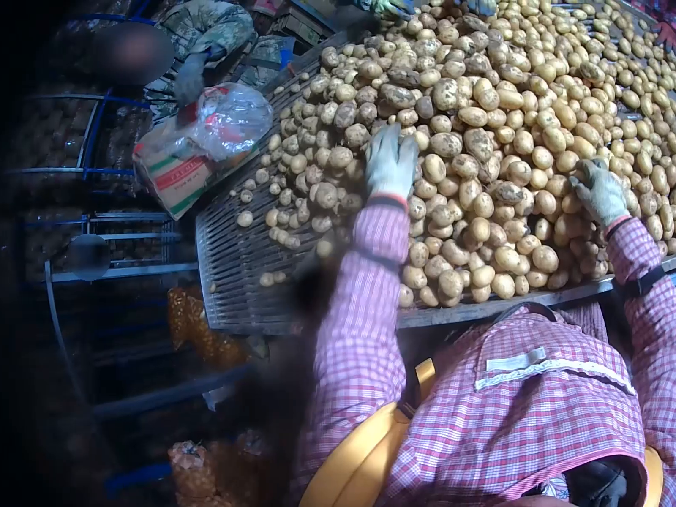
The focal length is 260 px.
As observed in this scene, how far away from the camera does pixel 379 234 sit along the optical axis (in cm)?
38.0

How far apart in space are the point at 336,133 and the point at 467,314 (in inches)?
21.02

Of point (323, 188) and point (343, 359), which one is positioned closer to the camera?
point (343, 359)

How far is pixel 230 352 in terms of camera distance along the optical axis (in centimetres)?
191.9

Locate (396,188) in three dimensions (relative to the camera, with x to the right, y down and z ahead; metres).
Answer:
(0.090, -0.103, 0.394)

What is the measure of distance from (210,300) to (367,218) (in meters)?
1.09

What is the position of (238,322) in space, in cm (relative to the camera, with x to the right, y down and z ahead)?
(-45.0, 30.0, 106.8)

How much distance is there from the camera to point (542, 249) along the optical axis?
0.39 meters

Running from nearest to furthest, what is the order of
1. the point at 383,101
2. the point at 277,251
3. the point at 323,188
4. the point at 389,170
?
the point at 389,170 < the point at 383,101 < the point at 323,188 < the point at 277,251

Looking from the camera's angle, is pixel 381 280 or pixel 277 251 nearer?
pixel 381 280

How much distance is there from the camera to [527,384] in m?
0.17

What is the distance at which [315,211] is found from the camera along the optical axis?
739mm

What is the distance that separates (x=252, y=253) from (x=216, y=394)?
174.6cm

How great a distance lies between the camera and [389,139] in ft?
1.34

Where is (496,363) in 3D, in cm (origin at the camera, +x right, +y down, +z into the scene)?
(16.3, 11.7, 21.8)

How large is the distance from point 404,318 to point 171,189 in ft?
2.55

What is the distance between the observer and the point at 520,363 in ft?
0.65

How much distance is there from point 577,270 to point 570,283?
3.3cm

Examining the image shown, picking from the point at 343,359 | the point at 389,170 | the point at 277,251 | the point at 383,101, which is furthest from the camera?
the point at 277,251

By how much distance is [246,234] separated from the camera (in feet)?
3.29

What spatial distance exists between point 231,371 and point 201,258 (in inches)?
52.54

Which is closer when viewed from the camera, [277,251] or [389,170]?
[389,170]

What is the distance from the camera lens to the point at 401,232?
38.6 cm
